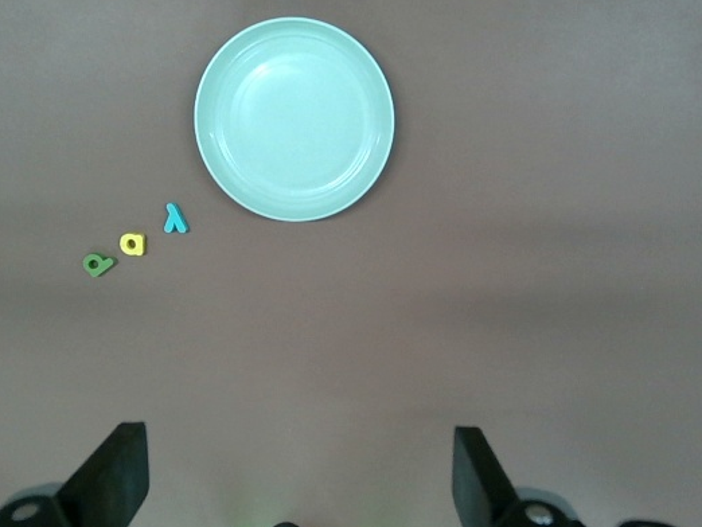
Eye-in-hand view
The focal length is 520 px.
The width across the blue plate works out to 19.8 cm.
Along the camera's viewing axis, the blue plate is 53.2 cm out.
